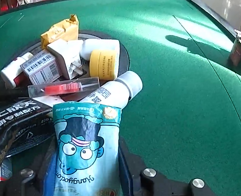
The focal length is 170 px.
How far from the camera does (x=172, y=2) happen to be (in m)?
0.481

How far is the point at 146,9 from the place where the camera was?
426 mm

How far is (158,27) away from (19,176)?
1.202ft

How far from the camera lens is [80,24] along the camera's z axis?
0.360 meters

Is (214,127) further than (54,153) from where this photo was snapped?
Yes

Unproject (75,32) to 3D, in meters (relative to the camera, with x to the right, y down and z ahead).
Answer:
(-0.070, -0.106, 0.249)

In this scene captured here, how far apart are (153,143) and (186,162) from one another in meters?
0.042

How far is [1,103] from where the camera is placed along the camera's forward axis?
0.656 feet

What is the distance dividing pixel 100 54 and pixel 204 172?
0.602 feet

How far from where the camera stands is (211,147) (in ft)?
0.540

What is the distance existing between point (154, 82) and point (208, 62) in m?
0.123

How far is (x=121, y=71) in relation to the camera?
243 millimetres

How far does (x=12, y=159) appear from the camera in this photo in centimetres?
15.0

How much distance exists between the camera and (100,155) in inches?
3.75

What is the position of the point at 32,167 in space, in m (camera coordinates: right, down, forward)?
(-0.046, 0.038, 0.076)

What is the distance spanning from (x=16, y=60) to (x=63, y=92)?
102mm

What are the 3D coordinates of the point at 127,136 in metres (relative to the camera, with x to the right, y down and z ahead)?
(0.009, 0.041, 0.176)

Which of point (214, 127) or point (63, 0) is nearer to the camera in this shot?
point (214, 127)

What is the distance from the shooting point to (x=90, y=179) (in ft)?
0.289

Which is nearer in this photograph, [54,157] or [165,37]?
[54,157]

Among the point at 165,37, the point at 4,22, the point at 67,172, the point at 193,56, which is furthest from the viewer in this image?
the point at 4,22

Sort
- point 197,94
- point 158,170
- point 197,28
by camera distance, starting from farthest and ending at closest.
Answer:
point 197,28, point 197,94, point 158,170

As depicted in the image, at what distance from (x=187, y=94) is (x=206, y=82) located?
0.153 ft
